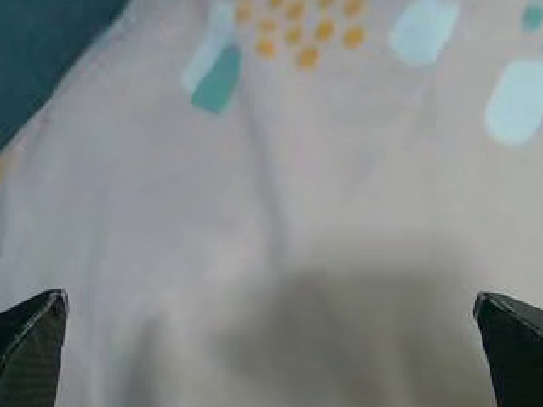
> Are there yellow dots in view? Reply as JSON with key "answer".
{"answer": "yes"}
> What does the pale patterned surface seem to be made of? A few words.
Fabric, by the look of it
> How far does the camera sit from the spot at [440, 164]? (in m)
0.171 m
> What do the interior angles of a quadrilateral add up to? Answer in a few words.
360 degrees
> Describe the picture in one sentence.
A blurry close-up of a pale, cloth-like surface with yellow dots and blue and teal patches near the top, a dark teal area in the upper left corner, and dark gripper fingertips at the lower left and right edges.
